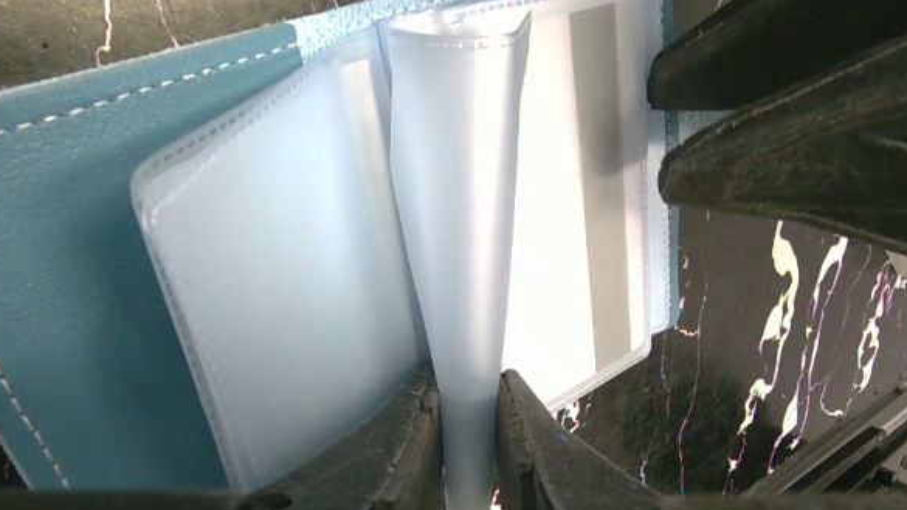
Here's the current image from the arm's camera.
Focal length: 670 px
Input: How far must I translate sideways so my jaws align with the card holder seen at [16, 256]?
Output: The horizontal offset in the image from the tool tip to the card holder seen at [16, 256] is 0.059 m left.
